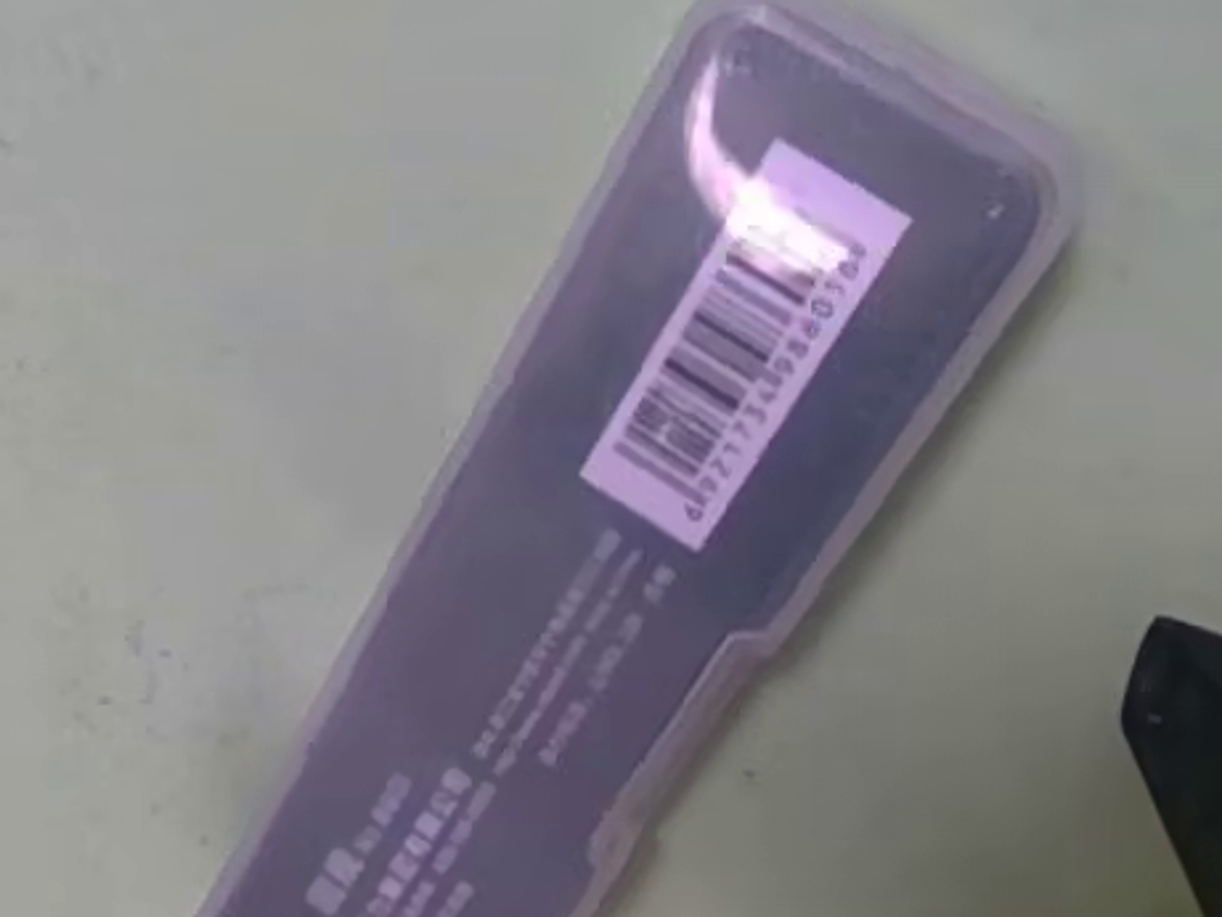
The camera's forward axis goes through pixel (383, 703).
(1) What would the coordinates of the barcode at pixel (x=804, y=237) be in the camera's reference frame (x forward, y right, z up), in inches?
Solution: 5.5, 1.4, 1.5
